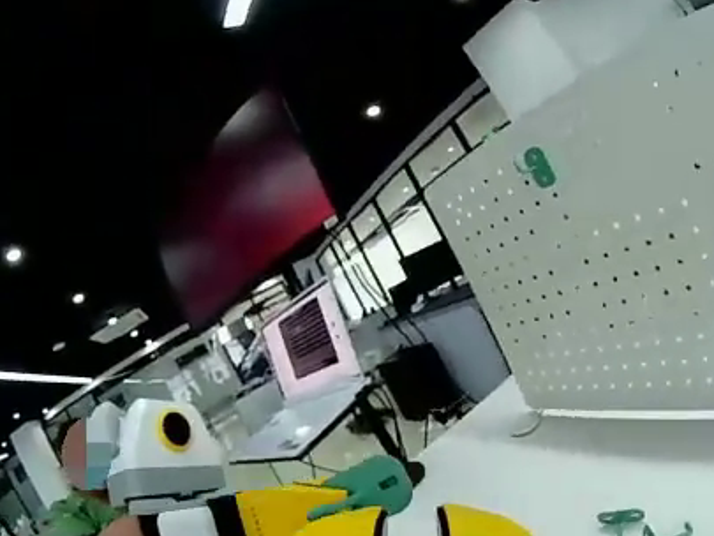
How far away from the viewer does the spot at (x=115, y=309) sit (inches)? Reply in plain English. The scene depth at the spot at (x=115, y=309) is 171.5 inches.
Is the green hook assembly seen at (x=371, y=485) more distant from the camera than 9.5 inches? No.
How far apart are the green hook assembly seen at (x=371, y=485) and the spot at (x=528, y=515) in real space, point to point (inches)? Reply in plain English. The green hook assembly seen at (x=371, y=485) and the spot at (x=528, y=515) sit about 11.3 inches from each other.
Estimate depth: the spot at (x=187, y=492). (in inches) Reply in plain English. Seen from the camera, the spot at (x=187, y=492) lies at a depth of 7.1 inches.
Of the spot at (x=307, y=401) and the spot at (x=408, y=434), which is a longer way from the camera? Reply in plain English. Between the spot at (x=307, y=401) and the spot at (x=408, y=434), the object deeper in the scene is the spot at (x=408, y=434).
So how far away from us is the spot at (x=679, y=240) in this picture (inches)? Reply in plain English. The image puts the spot at (x=679, y=240) at a depth of 9.3 inches.
